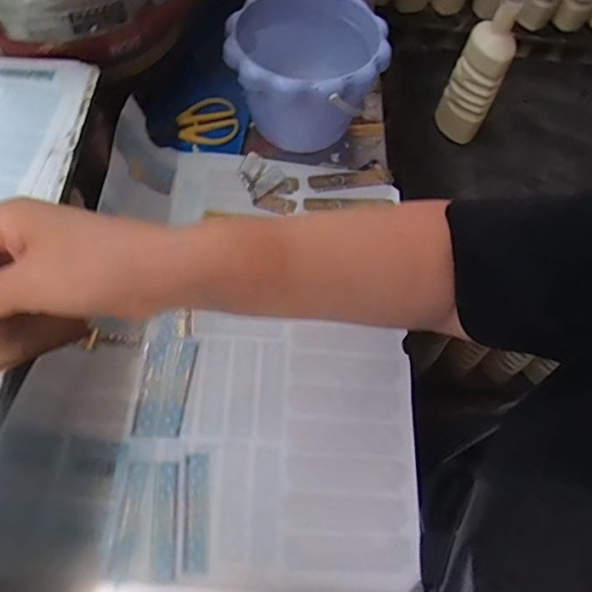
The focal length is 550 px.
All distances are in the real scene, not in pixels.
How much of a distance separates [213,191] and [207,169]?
23mm

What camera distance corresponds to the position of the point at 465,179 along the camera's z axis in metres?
0.958

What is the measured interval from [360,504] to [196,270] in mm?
244

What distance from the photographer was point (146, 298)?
0.955 ft

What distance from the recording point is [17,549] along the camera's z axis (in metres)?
0.375

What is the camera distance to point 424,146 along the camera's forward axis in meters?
0.983

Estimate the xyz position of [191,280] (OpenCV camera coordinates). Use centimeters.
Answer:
(-5.6, -0.9, 29.3)

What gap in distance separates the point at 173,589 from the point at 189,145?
41.7 centimetres

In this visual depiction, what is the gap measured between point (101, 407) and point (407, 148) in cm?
72.8

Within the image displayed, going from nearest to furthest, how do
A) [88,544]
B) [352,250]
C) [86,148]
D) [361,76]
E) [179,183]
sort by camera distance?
[352,250] < [88,544] < [86,148] < [361,76] < [179,183]

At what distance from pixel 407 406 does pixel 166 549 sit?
21.8cm

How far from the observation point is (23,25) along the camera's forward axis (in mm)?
420

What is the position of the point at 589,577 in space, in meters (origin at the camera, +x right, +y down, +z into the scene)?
(0.127, 0.122, 0.238)

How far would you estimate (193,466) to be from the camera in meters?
0.428

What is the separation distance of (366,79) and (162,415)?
344mm

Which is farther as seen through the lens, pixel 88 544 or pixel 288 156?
pixel 288 156

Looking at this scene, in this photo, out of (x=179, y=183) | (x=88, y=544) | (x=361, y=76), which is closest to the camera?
(x=88, y=544)

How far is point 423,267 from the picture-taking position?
13.69 inches

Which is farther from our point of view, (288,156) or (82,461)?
(288,156)

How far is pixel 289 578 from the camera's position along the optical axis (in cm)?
39.7

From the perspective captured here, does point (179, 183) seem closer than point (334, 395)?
No

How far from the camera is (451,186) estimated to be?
3.129 feet

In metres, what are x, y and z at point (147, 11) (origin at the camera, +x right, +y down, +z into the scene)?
(-0.125, -0.240, 0.458)
